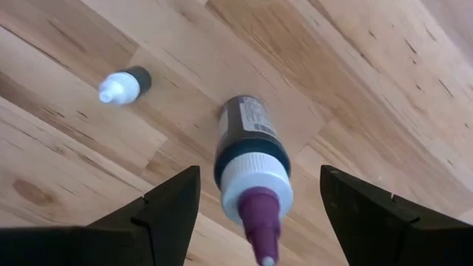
Q: I need the offset from my fingertips to the small bottle at x=127, y=83 along my own left/right, up/down and forward/back axes. Answer in inches. A rough figure will do. Positive means right and down and forward.
A: (-3, -1, 1)
Q: Give the straight-line distance between the white cap at x=255, y=170 and the tool tip. Answer in inches. A rough figure will do.
A: 1
